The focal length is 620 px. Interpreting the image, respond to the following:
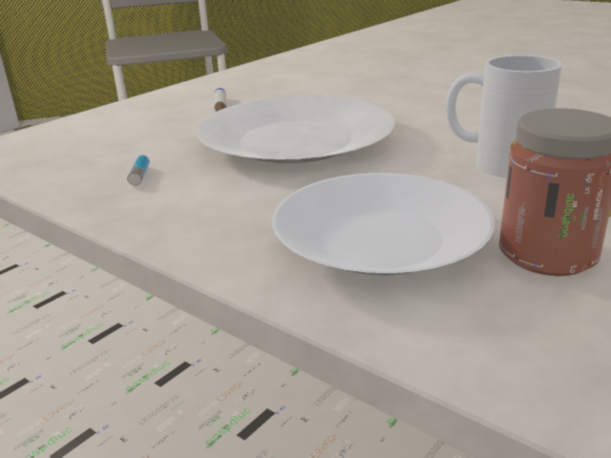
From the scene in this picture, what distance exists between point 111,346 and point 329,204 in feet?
3.612

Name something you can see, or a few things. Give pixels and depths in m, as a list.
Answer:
- mug (505, 104): 0.566 m
- jar (558, 191): 0.405 m
- battery (138, 170): 0.619 m
- plate (383, 223): 0.513 m

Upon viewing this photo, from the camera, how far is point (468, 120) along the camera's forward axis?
29.65 inches

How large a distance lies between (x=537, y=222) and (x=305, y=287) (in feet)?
0.544

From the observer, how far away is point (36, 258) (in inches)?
73.84

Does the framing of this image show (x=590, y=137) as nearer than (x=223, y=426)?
Yes

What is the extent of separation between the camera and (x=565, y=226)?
415 millimetres

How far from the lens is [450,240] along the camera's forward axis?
1.566 ft

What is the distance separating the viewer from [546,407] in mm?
327

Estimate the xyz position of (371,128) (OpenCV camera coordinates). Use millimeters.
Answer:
(76, -115, 704)

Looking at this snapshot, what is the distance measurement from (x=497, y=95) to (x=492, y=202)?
0.102m

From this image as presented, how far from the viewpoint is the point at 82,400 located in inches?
51.86

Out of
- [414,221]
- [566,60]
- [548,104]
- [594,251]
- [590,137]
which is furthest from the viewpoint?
[566,60]

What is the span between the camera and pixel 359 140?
68.2 centimetres

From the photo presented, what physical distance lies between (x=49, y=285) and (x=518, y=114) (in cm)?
150.5

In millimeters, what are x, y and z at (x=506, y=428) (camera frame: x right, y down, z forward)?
(103, 102, 316)

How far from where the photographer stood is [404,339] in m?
0.384

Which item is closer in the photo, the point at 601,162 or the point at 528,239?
the point at 601,162
